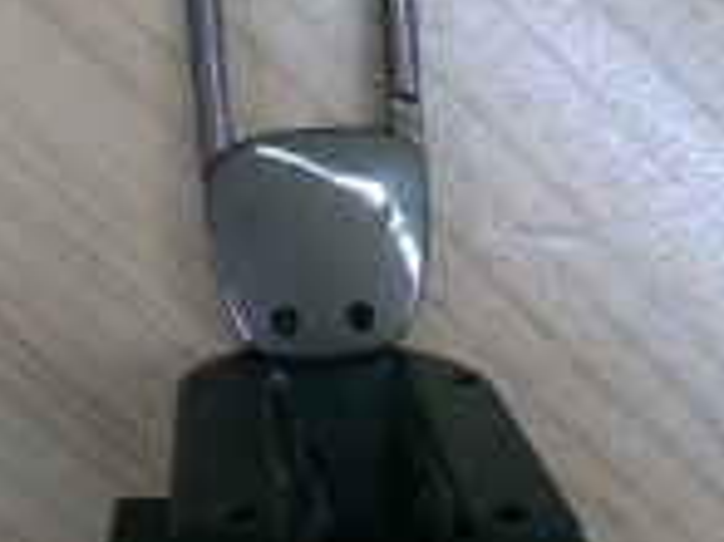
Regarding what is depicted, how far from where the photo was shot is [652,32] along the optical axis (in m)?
0.11

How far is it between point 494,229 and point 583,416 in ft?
0.07

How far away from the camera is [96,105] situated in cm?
10.7

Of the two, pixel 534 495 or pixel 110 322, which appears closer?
pixel 534 495

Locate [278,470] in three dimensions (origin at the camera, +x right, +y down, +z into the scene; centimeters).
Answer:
(-0.6, 1.4, 7.5)

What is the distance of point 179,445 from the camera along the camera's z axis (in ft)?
0.25

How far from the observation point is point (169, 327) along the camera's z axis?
0.355 ft

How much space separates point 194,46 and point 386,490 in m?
0.05

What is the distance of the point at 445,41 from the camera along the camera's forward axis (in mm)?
110

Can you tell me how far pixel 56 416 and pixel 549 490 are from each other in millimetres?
55

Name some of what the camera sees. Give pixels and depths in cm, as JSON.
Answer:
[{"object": "grey metal clip", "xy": [312, 41], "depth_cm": 10.9}]

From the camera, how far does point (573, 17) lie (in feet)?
0.36

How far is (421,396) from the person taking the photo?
3.25 inches

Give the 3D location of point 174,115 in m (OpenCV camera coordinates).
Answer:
(-0.019, -0.015, 0.108)

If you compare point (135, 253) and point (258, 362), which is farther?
point (135, 253)

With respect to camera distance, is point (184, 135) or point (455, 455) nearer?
point (455, 455)

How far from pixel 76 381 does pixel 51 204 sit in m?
0.02

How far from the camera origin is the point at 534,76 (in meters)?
0.11
